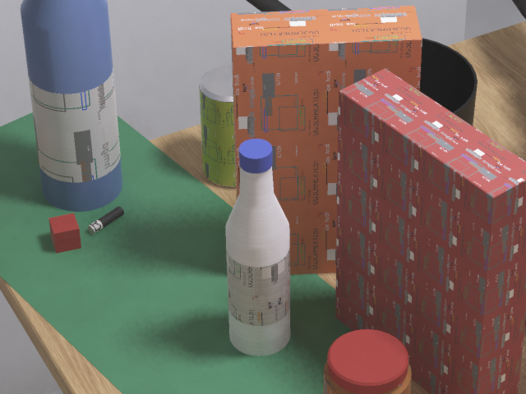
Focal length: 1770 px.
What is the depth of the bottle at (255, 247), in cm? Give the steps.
Actual size ≈ 5.9 cm
Edge pixels: (226, 248), (289, 246)
Size in pixels = sqrt((289 - 226)^2 + (248 - 246)^2) = 63 px
Depth = focal length * actual size / size in pixels = 1770 * 5.9 / 63 = 165.8 cm
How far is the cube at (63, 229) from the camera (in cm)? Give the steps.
Actual size ≈ 3.8 cm
Edge pixels: (61, 215), (68, 250)
Size in pixels = sqrt((68 - 61)^2 + (250 - 215)^2) = 36 px
Depth = focal length * actual size / size in pixels = 1770 * 3.8 / 36 = 186.8 cm
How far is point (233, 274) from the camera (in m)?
1.67
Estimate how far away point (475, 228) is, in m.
1.50
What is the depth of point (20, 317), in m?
1.80
